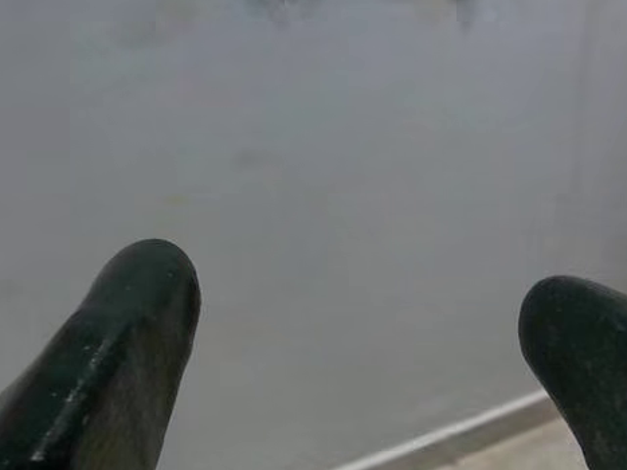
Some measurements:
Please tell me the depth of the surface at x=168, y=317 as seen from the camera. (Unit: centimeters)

Approx. 8.5 cm.

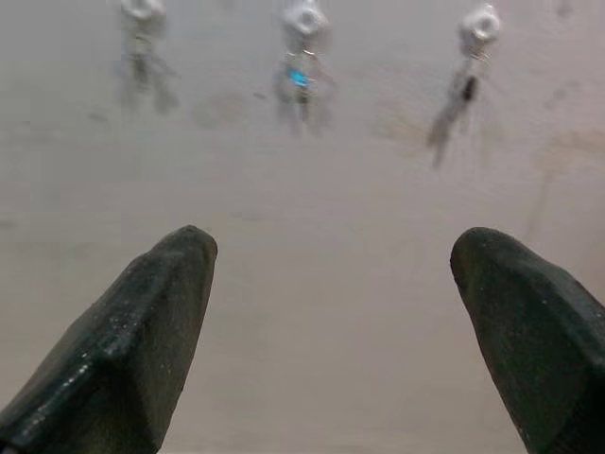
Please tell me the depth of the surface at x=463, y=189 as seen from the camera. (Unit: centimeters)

Approx. 61.4 cm.

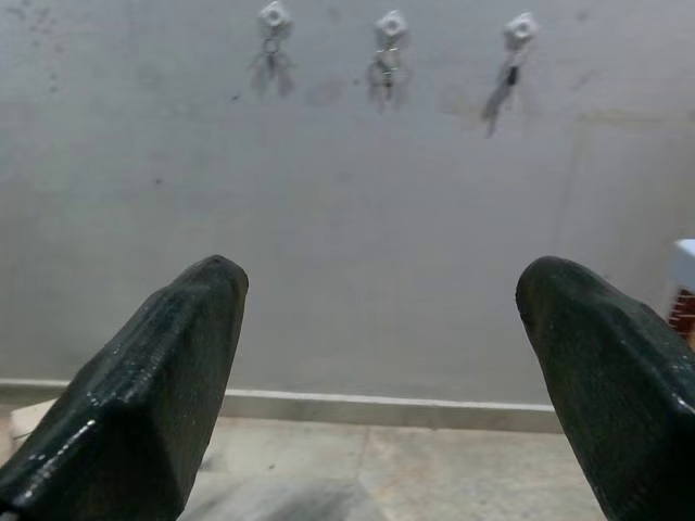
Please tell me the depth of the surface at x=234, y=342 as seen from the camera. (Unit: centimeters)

Approx. 9.5 cm.

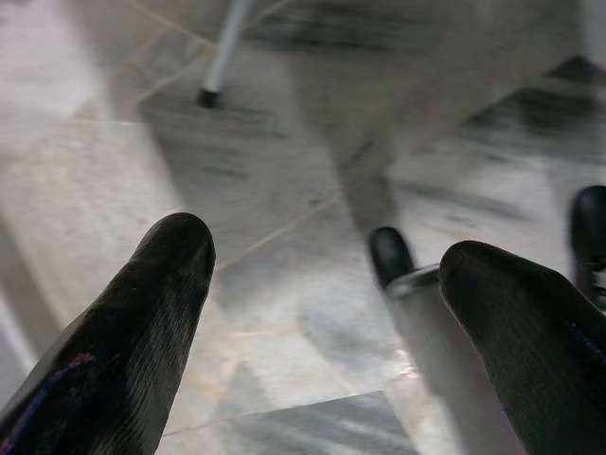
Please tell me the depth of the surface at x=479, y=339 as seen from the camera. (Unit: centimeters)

Approx. 8.6 cm.

